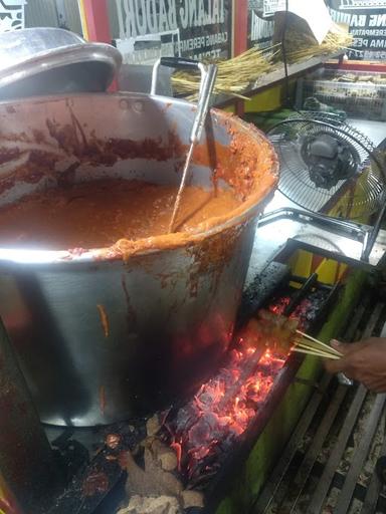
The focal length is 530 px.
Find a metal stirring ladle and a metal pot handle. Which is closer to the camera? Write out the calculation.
Metal stirring ladle: at (199, 113), depth ~ 88.0 cm
Metal pot handle: at (178, 66), depth ~ 99.3 cm
Depths: 88.0 < 99.3
Closer: metal stirring ladle
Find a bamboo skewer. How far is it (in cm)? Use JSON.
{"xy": [314, 346], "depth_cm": 98.4}
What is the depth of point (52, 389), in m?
0.764
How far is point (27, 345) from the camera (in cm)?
71.0
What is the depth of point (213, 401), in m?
0.888
